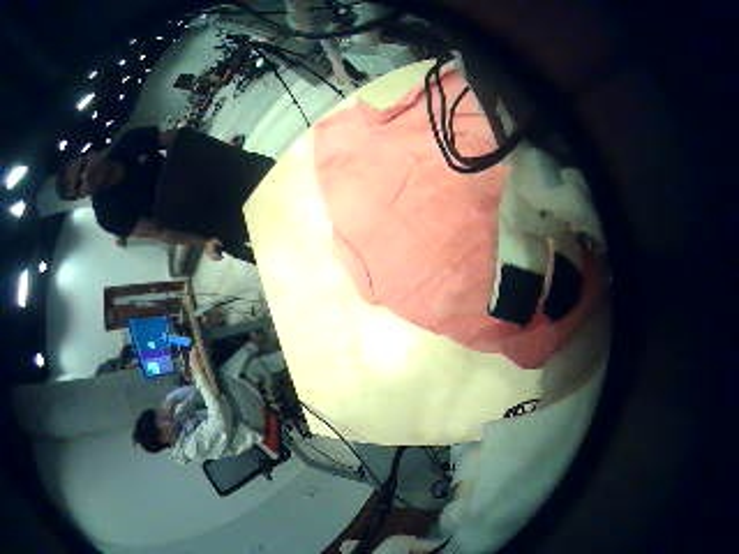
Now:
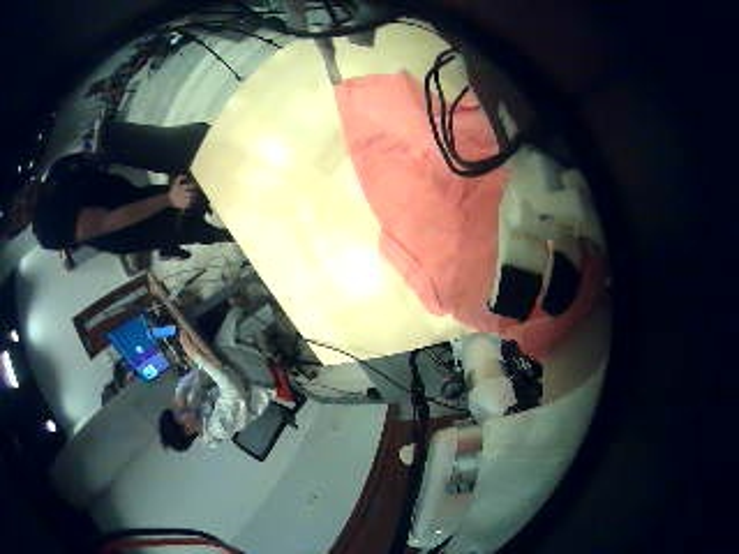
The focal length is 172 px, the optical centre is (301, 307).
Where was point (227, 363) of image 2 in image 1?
[224, 393]
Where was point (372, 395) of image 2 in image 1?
[362, 473]
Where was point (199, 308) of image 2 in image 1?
[219, 331]
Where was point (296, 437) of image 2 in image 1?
[267, 488]
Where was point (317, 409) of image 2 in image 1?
[300, 469]
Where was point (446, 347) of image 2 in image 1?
[445, 447]
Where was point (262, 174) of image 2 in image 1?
[299, 233]
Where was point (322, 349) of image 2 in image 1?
[313, 417]
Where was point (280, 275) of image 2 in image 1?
[292, 332]
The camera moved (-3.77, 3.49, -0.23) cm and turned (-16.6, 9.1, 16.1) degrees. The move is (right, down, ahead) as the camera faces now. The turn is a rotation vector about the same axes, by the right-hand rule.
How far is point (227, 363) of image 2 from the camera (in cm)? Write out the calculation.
Same point in image 1: (224, 393)
Lens distortion: too large to triangulate
Depth by eye ≈ 100.5 cm
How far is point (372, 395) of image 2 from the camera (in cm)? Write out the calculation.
Same point in image 1: (362, 473)
Lens distortion: too large to triangulate
Depth by eye ≈ 152.3 cm
